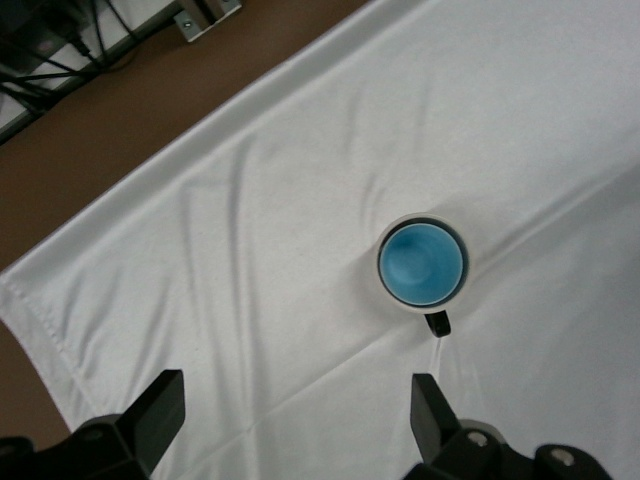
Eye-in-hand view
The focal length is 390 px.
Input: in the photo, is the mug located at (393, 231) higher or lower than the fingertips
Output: In the photo, the mug located at (393, 231) appears higher than the fingertips.
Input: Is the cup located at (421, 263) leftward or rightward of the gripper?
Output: Right, judging by the image.
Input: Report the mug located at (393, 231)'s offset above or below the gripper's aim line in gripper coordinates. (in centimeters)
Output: It's 5.6 centimeters up in the gripper's frame.
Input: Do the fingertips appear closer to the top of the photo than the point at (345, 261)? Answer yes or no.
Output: No.
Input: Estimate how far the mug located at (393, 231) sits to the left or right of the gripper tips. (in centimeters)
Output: Maybe 7.7 centimeters right.
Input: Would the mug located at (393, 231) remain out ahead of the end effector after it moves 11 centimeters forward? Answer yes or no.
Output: Yes.
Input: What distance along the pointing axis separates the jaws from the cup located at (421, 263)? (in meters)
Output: 0.213 meters in the pointing direction.
